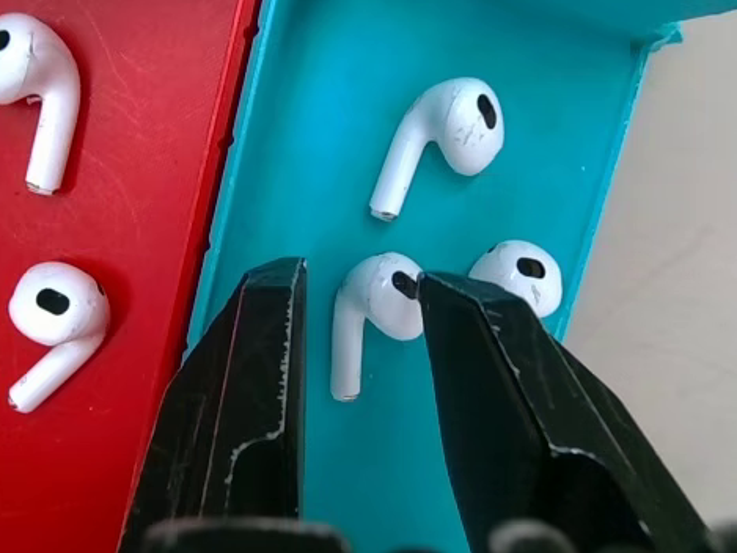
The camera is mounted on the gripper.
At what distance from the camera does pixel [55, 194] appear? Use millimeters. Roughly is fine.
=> 119
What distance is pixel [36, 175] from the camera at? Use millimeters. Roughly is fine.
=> 113
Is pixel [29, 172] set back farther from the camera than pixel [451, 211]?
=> No.
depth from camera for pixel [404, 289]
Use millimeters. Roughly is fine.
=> 124
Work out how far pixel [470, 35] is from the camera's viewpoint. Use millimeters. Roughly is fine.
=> 127
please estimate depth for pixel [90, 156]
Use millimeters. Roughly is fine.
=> 119
